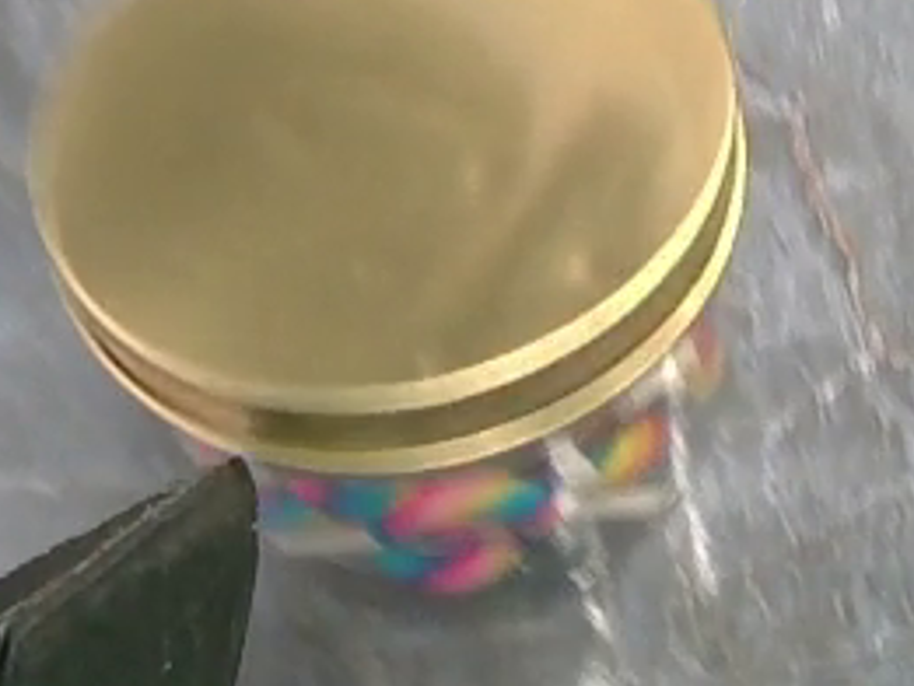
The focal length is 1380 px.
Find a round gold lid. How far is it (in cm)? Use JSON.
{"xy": [393, 138], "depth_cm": 15.2}
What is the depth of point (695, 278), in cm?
14.8
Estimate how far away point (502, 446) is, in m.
0.142
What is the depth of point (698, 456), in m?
0.209
